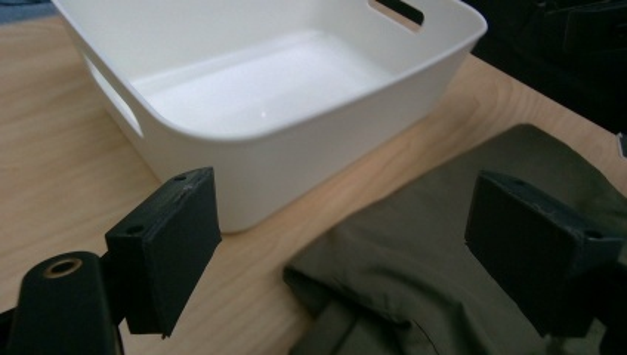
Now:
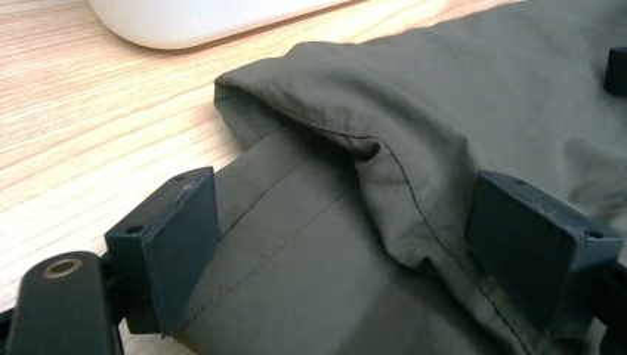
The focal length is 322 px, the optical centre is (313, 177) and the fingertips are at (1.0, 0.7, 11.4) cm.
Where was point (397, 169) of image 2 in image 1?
[423, 334]
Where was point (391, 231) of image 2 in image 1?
out of view
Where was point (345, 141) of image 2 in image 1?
[386, 316]
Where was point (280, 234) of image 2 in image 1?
out of view
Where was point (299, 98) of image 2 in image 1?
[352, 288]
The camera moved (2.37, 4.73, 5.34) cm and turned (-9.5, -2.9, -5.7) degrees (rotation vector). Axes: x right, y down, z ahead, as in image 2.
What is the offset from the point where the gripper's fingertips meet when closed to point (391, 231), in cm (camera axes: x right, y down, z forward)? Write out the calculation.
Match in image 1: out of view, so can't triangulate
Depth by eye ≈ 9.6 cm
Right of the camera = (x - centre x) * depth / focal length = (391 - 313) * 9.6 / 322 = 2.3 cm
Down from the camera = (y - centre y) * depth / focal length = (231 - 177) * 9.6 / 322 = 1.6 cm
From the fingertips = (right, down, depth) - fingertips = (2.3, 1.6, 9.6) - (1.0, 0.7, 11.4) = (1.3, 0.9, -1.8) cm
Would the fingertips close on that exact spot? yes
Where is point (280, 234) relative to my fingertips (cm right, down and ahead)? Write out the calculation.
Match in image 1: out of view, so can't triangulate
Depth by eye ≈ 9.7 cm
Right of the camera = (x - centre x) * depth / focal length = (280 - 313) * 9.7 / 322 = -1.0 cm
Down from the camera = (y - centre y) * depth / focal length = (234 - 177) * 9.7 / 322 = 1.7 cm
From the fingertips = (right, down, depth) - fingertips = (-1.0, 1.7, 9.7) - (1.0, 0.7, 11.4) = (-2.0, 1.0, -1.7) cm
Would the fingertips close on that exact spot? yes
